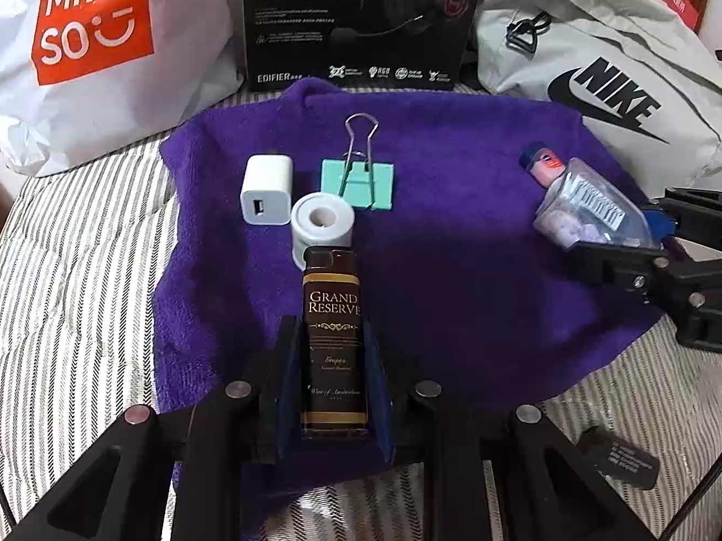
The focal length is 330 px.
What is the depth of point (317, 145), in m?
0.21
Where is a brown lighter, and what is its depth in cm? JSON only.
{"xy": [335, 331], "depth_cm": 11.7}
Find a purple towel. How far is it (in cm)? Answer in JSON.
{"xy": [444, 299], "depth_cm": 16.2}
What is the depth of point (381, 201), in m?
0.19
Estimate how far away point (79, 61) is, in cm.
13.8
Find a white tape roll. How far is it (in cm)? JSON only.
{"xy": [321, 232], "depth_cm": 14.6}
